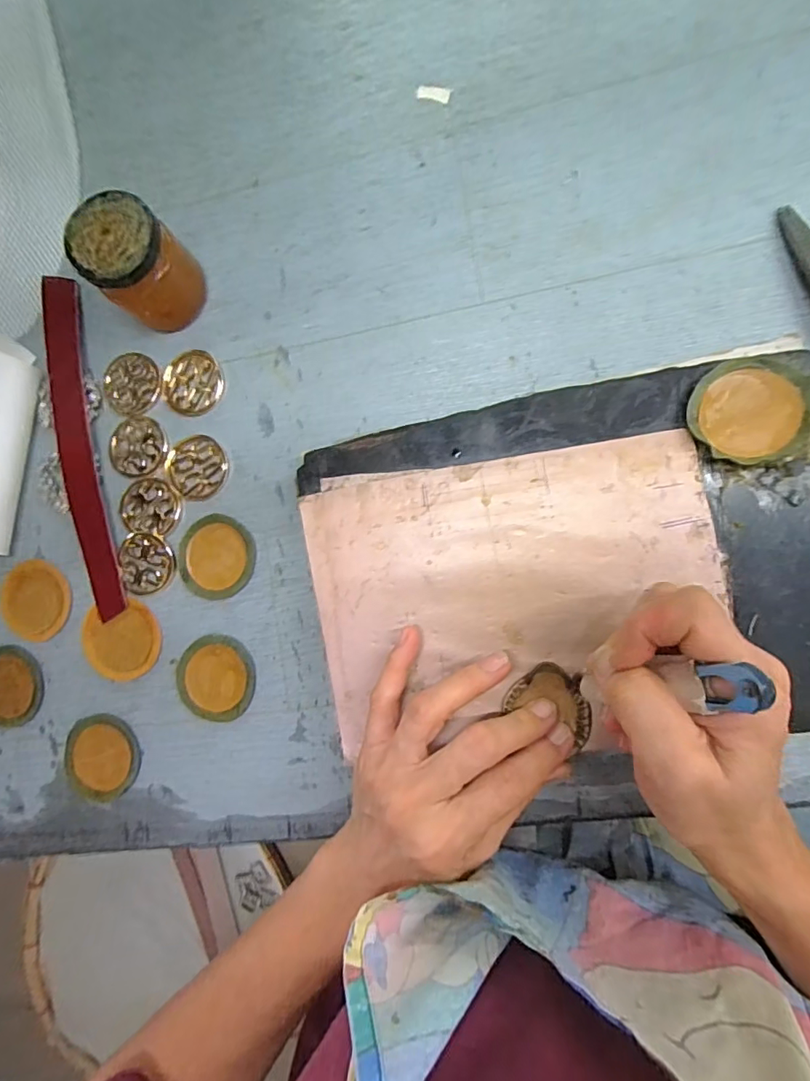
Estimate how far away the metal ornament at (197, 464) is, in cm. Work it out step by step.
Edges: (197, 435), (197, 501)
True size ≈ 4.8 cm
Size in the image = 501 - 435 = 66 px
Focal length ≈ 500 px
Distance = focal length · true size / size in the image = 500 · 4.8 / 66 = 36.4 cm
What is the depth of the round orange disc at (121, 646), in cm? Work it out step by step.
Edges: (129, 599), (128, 681)
True size ≈ 5.9 cm
Size in the image = √((129 - 128)² + (681 - 599)²) = 82 px
Distance = focal length · true size / size in the image = 500 · 5.9 / 82 = 36.0 cm
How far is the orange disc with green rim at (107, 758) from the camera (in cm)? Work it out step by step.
Edges: (102, 714), (102, 801)
True size ≈ 6.3 cm
Size in the image = 801 - 714 = 87 px
Distance = focal length · true size / size in the image = 500 · 6.3 / 87 = 36.2 cm
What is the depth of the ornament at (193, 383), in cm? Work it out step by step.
Edges: (193, 349), (193, 417)
True size ≈ 4.9 cm
Size in the image = 417 - 349 = 68 px
Distance = focal length · true size / size in the image = 500 · 4.9 / 68 = 36.0 cm
